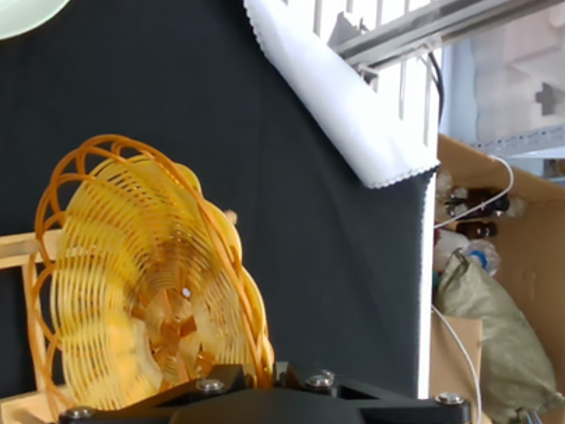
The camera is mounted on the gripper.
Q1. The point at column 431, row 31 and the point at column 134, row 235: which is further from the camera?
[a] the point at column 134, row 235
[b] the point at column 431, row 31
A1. b

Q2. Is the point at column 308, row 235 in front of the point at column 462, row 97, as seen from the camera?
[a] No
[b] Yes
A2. b

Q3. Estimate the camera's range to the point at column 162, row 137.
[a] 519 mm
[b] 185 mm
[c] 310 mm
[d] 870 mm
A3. a

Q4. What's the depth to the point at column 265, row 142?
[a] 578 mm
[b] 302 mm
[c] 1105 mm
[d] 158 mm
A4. a

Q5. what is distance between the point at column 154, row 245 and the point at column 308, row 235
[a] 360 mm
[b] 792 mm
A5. a

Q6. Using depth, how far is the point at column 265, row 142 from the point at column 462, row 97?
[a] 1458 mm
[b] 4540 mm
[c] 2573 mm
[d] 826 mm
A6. a

